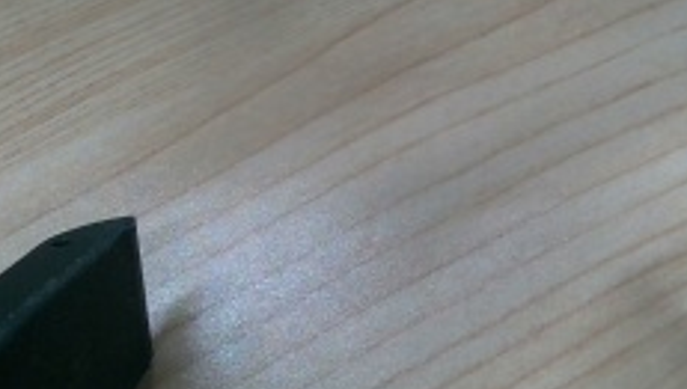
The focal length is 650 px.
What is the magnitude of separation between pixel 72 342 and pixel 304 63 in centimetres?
7.6

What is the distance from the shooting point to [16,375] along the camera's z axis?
0.062 metres

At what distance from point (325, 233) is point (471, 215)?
26 mm

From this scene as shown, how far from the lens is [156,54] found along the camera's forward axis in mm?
133

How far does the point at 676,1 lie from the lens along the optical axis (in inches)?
5.24

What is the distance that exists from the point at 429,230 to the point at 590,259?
0.028m

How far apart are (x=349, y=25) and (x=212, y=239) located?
0.053m

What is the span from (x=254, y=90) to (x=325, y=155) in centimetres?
2.0

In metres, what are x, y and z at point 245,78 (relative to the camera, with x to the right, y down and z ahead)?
(-0.019, -0.023, 0.129)

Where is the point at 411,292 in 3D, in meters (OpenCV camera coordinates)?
(0.012, 0.017, 0.108)

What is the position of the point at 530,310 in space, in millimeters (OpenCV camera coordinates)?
(31, 19, 105)

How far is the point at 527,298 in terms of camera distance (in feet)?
0.348

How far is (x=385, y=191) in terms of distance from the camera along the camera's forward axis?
0.387ft

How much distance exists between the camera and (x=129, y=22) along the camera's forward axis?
137 millimetres

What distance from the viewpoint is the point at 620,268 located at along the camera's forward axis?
10.7 cm

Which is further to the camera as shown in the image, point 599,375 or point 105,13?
point 105,13

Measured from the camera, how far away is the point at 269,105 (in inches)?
4.97

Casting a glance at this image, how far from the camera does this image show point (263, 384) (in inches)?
3.96
